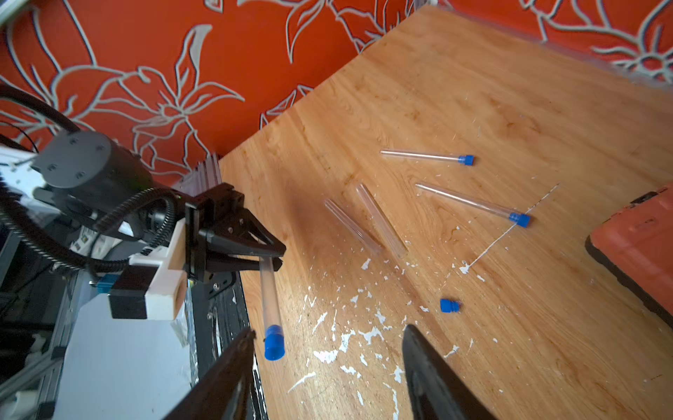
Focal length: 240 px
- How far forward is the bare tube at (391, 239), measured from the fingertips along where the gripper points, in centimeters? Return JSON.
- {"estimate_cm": 26.1}
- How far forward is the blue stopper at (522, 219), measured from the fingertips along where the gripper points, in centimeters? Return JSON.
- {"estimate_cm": 21.6}
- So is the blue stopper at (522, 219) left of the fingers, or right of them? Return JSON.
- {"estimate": "right"}
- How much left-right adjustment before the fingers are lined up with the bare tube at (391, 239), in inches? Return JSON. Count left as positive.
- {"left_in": -3.9}
